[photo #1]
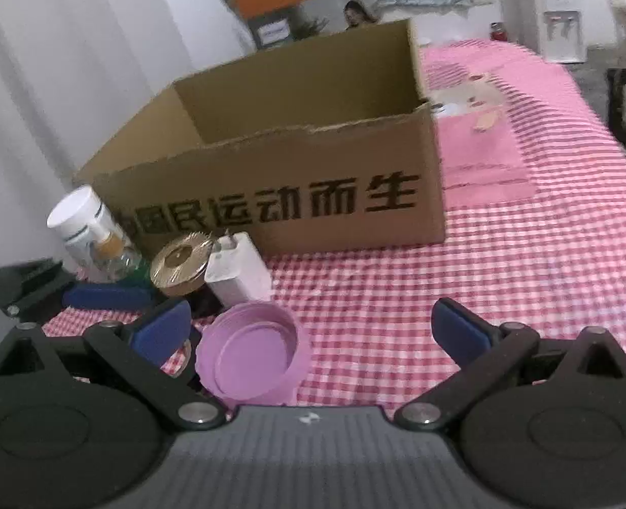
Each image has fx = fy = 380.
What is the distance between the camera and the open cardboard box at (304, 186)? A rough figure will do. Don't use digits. twenty-four centimetres
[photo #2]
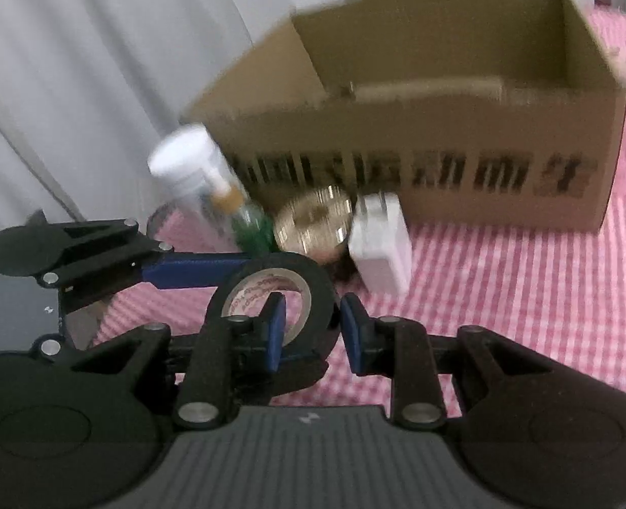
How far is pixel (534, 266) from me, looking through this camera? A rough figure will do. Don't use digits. twenty-one centimetres
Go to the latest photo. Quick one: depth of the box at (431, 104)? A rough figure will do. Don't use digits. eighteen centimetres
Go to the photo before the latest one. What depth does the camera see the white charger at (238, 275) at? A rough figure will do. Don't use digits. twenty-four centimetres
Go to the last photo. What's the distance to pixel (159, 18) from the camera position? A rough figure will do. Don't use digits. one hundred four centimetres
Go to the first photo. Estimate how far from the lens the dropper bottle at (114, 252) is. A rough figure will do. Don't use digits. twenty-six centimetres
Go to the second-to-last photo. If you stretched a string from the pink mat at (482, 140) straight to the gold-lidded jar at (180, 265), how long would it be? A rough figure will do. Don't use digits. twenty-nine centimetres
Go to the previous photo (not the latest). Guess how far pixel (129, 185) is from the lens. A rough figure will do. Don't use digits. twenty-seven centimetres
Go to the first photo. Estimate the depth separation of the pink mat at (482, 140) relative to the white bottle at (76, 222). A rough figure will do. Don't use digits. seven centimetres
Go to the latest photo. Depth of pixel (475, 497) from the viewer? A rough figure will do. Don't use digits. four centimetres
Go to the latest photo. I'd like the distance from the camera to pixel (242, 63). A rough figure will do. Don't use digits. thirty-two centimetres
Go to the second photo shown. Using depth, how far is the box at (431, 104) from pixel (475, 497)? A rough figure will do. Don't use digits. eighteen centimetres
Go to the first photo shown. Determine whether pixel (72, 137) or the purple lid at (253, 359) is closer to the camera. the purple lid at (253, 359)
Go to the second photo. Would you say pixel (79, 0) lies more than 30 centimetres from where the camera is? yes
